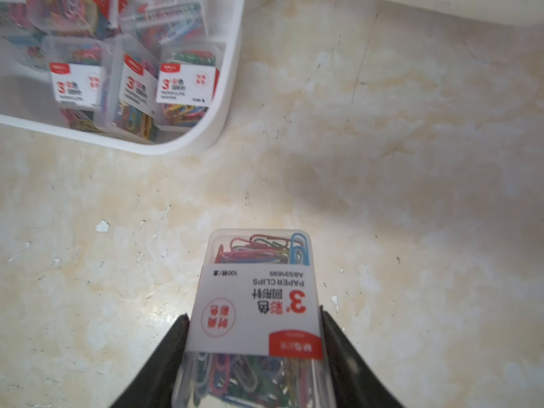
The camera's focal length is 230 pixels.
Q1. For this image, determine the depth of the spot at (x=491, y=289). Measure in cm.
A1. Approximately 20.9cm.

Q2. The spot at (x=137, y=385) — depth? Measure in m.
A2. About 0.059m.

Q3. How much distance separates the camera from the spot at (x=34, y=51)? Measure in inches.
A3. I'd say 7.3in.

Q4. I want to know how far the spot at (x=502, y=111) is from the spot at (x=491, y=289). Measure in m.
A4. My estimate is 0.142m.

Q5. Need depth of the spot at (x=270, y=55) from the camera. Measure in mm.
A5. 213mm from the camera.

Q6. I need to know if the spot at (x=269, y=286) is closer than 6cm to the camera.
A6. No

